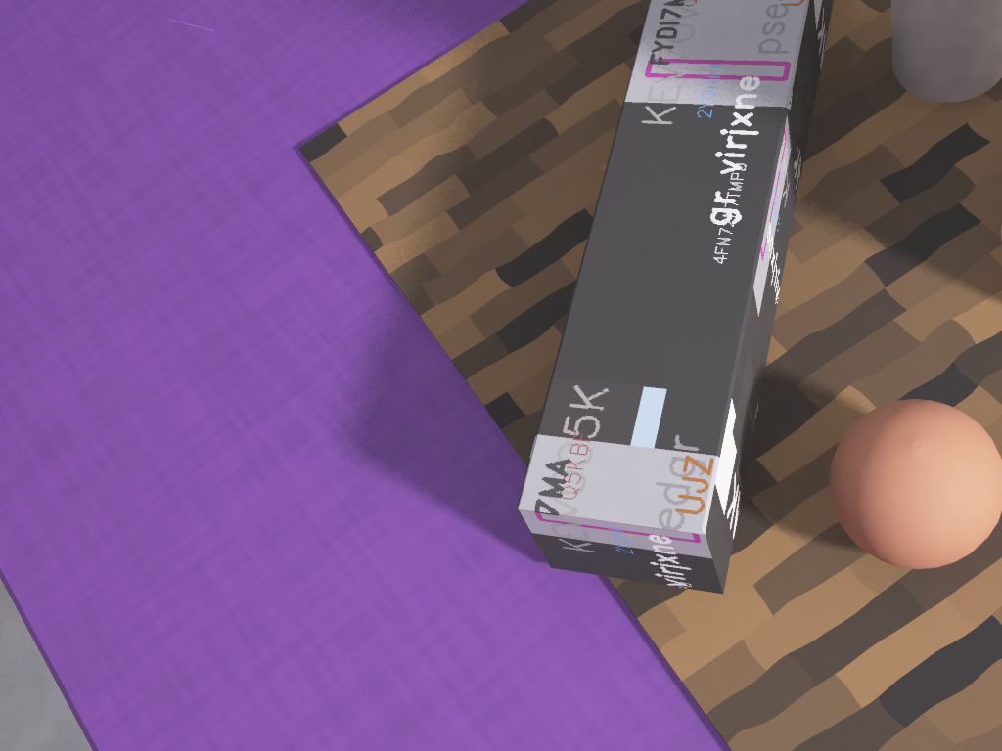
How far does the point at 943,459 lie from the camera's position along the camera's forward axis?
30.6cm

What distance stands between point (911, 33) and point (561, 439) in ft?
0.51

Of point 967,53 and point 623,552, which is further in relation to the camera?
point 967,53

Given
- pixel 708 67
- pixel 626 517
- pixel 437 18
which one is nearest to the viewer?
pixel 626 517

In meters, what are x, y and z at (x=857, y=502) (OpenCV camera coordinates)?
(0.081, 0.029, 0.314)

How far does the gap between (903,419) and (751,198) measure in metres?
0.07

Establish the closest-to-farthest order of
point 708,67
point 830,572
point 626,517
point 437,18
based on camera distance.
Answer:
point 626,517, point 830,572, point 708,67, point 437,18

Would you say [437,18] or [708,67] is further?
[437,18]

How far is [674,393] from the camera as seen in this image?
1.084 feet

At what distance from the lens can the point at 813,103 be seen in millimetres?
409

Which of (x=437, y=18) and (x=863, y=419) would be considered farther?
(x=437, y=18)

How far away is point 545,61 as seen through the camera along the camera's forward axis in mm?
447

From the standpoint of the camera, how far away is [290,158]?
45.7 centimetres

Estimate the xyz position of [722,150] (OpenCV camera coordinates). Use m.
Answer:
(0.058, -0.059, 0.363)

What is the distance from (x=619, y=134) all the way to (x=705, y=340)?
7.1 centimetres

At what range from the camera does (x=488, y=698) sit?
0.35 meters

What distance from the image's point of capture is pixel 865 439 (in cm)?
31.6

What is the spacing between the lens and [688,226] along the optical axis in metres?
0.35

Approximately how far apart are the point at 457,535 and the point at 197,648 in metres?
0.08

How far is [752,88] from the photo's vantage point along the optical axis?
14.58 inches

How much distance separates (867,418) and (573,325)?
7.5cm

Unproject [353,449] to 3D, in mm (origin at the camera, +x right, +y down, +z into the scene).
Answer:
(-42, 21, 395)

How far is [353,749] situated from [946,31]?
24.7 centimetres
